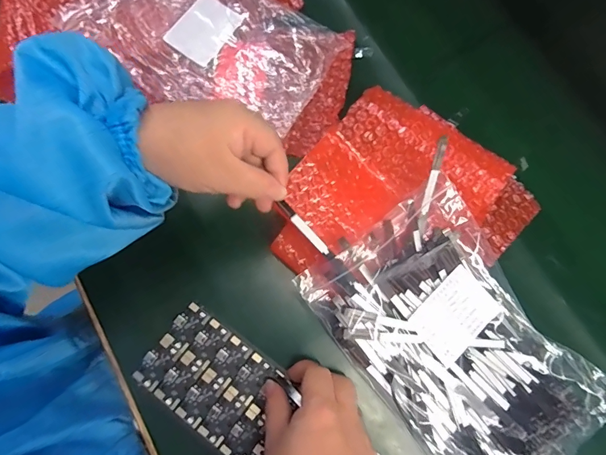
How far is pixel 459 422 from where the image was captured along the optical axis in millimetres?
295

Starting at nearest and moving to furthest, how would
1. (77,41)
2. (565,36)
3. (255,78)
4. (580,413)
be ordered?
(77,41)
(580,413)
(255,78)
(565,36)

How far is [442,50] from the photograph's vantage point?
1.18 m

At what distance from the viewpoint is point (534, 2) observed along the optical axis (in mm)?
1052

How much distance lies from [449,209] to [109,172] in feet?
0.81

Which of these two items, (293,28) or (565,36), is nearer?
(293,28)

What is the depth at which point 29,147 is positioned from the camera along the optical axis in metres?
0.18

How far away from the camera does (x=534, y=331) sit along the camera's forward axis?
31.7 centimetres

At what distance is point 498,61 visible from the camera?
115.9 cm

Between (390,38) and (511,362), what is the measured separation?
3.554 ft

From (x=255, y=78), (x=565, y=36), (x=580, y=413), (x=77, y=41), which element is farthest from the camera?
(x=565, y=36)

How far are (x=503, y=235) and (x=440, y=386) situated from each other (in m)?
0.14

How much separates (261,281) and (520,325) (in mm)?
288

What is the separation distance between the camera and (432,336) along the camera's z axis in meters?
0.30

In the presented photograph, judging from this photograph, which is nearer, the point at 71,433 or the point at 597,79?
the point at 71,433

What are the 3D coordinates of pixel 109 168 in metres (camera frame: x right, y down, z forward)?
(-0.097, -0.029, 0.191)

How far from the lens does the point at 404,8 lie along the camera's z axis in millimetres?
1105

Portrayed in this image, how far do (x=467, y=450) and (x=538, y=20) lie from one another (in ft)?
3.98

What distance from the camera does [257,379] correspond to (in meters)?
0.31

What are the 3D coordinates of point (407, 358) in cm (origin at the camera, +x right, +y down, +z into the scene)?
(8.2, 10.3, 30.1)

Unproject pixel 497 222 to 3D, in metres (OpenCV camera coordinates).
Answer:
(0.175, -0.005, 0.343)

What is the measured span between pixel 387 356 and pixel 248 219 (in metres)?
0.23

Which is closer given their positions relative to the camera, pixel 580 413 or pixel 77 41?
pixel 77 41
